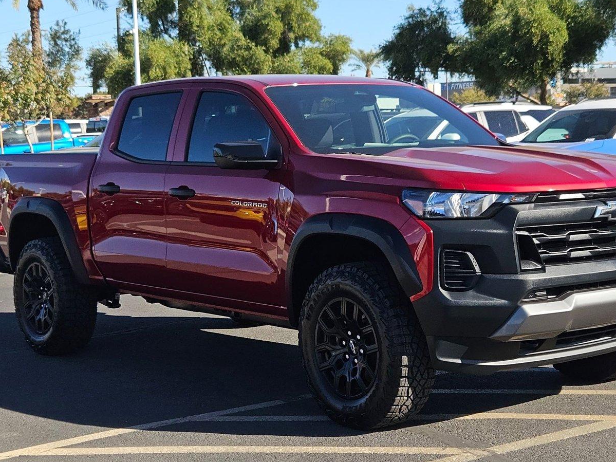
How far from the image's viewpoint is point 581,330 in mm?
5122

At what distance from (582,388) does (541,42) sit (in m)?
28.4

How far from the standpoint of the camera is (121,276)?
7089 mm

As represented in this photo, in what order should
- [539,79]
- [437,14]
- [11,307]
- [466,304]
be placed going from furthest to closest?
[437,14] > [539,79] > [11,307] > [466,304]

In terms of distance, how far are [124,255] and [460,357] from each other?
2.79m

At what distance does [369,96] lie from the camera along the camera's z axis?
6526 millimetres

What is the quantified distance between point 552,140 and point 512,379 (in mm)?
9246

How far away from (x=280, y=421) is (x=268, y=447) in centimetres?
50

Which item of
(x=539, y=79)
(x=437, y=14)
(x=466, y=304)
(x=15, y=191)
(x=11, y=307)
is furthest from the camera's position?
(x=437, y=14)

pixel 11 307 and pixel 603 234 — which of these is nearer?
pixel 603 234

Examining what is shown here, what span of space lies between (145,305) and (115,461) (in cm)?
498

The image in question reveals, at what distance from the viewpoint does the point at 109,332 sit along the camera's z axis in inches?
341

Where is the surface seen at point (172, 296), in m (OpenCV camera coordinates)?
(-0.87, 0.42, 6.71)

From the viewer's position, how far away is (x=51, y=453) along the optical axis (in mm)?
5303

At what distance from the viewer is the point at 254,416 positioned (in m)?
5.85

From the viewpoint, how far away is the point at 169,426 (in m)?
5.72

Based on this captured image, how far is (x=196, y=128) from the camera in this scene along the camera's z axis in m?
6.62

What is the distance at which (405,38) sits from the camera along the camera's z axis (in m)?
41.5

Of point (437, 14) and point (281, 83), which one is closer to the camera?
point (281, 83)

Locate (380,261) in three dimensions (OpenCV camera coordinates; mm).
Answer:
(375, 156, 5349)

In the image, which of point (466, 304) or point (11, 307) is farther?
point (11, 307)

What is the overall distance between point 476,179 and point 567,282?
66 cm

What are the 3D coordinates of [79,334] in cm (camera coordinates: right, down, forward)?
(-165, 75, 759)
